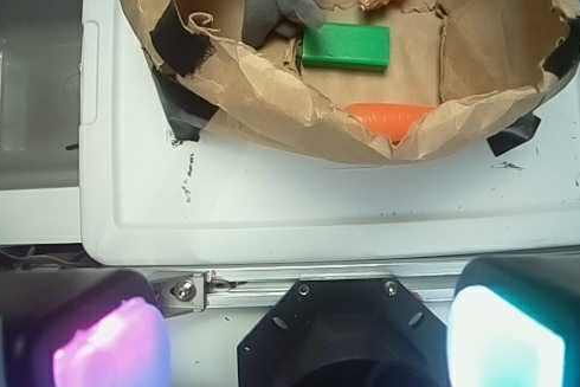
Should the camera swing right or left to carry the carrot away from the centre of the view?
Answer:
Left.
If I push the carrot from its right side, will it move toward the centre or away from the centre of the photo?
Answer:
Toward the centre.
